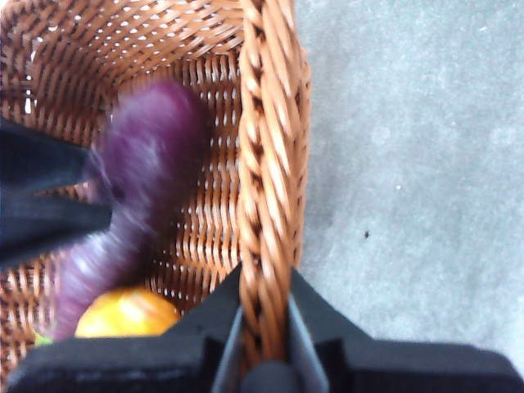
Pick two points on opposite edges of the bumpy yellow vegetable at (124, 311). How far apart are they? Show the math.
True span ≈ 4.1 cm
Edges: (84, 313), (176, 310)
Apparent span = √((176 - 84)² + (313 - 310)²) = 92 px
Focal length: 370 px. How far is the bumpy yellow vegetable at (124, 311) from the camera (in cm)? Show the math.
Distance from the camera = focal length × true span / apparent span = 370 × 4.1 / 92 = 16.5 cm
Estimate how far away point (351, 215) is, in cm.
22.2
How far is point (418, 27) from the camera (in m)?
0.215
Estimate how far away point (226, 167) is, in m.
0.197
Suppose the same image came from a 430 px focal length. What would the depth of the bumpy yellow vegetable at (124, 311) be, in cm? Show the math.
Distance from the camera = focal length × true span / apparent span = 430 × 4.1 / 92 = 19.2 cm
